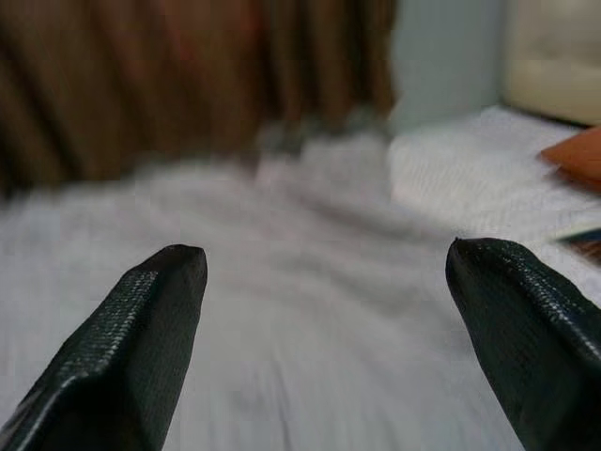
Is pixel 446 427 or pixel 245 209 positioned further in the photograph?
pixel 245 209

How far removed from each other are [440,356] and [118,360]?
0.435 metres

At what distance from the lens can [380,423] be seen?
14.57 inches

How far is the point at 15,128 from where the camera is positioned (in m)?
0.921

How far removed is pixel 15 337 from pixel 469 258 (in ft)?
2.364

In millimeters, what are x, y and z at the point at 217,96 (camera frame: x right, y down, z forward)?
(-213, -317, 932)

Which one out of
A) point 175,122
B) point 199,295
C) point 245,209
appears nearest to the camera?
point 199,295

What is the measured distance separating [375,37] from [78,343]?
3.386 feet

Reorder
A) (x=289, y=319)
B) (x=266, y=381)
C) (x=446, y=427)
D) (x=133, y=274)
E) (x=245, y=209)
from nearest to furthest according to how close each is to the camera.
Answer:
(x=133, y=274) < (x=446, y=427) < (x=266, y=381) < (x=289, y=319) < (x=245, y=209)

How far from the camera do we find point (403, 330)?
45.8 centimetres

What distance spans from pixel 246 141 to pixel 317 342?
2.122 ft

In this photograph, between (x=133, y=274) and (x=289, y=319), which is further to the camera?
(x=289, y=319)

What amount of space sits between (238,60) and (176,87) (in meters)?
0.201

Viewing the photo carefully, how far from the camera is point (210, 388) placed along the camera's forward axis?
450mm

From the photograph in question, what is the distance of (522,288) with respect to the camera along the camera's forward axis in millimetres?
69

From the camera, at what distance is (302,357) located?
45.7 cm

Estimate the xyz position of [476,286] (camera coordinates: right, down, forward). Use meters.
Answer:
(0.039, 0.014, 0.085)

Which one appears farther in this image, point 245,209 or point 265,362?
point 245,209

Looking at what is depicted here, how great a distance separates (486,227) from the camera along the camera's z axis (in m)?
0.679

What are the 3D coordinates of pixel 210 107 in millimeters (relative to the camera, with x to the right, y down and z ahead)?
(-237, -300, 965)

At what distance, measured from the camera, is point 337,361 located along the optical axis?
434mm

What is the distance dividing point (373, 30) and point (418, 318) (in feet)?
2.498

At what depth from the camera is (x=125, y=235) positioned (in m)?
0.826
